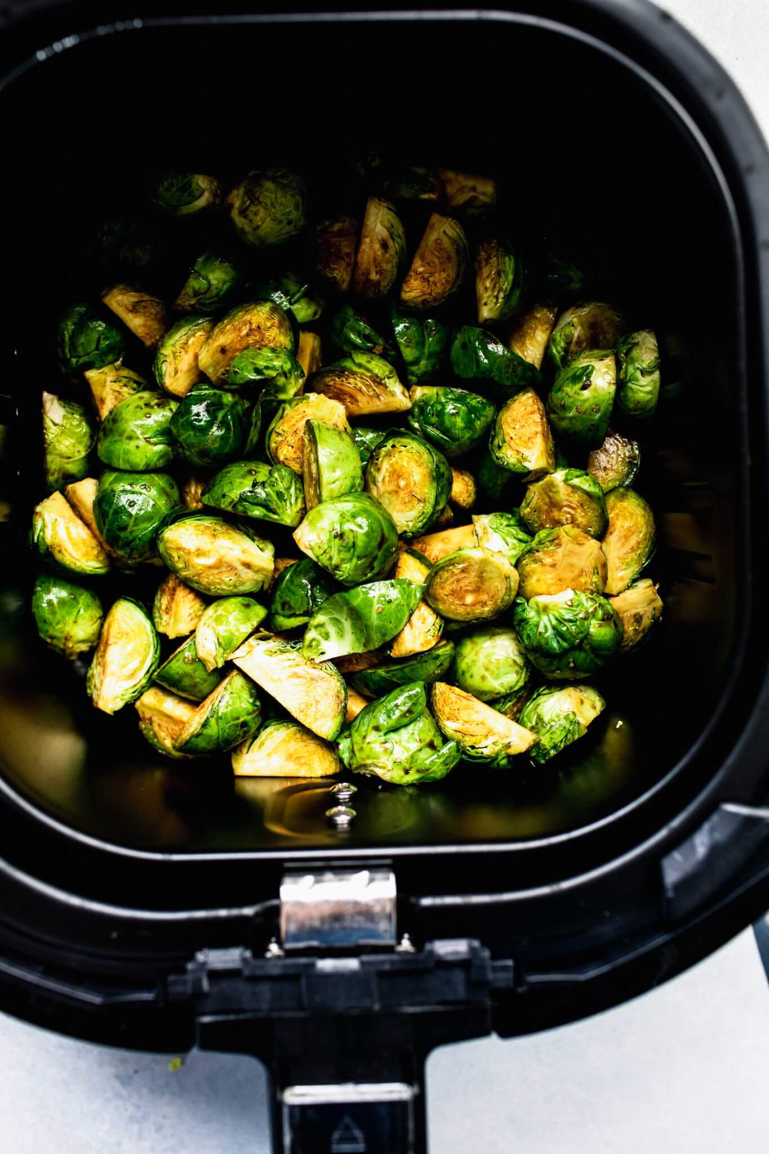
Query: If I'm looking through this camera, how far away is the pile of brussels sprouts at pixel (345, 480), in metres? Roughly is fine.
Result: I'd say 0.35 m.
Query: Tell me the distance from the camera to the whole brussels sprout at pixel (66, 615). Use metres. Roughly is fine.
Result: I'd estimate 0.36 m.
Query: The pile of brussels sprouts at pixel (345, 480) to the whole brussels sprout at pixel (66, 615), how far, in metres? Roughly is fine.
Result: Somewhere around 0.10 m.
